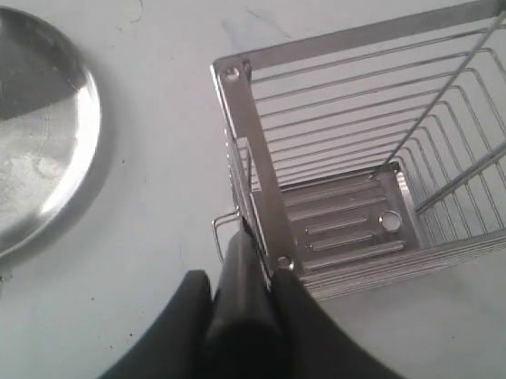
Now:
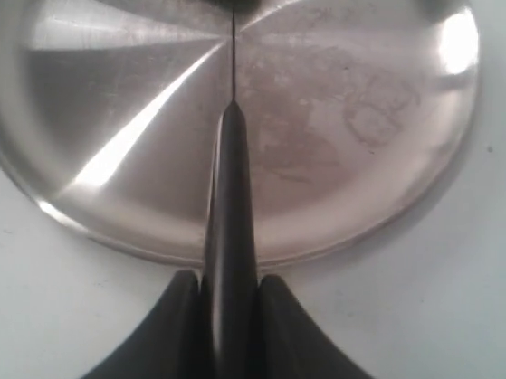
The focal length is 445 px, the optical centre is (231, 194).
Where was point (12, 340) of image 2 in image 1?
out of view
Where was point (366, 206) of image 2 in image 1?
[48, 216]
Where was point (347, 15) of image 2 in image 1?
[29, 98]
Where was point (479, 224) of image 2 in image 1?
[113, 208]
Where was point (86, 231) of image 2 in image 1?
out of view
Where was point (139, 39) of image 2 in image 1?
out of view
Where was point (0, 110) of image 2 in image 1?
out of view
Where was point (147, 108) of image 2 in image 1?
out of view
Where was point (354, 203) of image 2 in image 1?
[41, 216]
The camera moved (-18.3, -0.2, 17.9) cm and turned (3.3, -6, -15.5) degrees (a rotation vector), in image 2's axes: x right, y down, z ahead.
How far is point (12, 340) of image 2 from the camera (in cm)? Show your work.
In image 1: out of view, so can't triangulate
Estimated depth ≈ 19.1 cm
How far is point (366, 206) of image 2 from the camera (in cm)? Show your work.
In image 1: (48, 216)
Lens distortion: small
Without the rotation = (48, 216) rotated by (-3.3, 6, 15.5) degrees = (97, 198)
Shift in x = 97 − 366 = -269 px
Pixels from centre = 97 − 231 = -134 px
Depth = (focal length × move right − pixels from centre × move ahead) / shift = (445 × (-18.3) − (-134) × 17.9) / (-269) = (-8143.5 − (-2398.6)) / (-269) = -5744.9 / (-269) = 21.4 cm
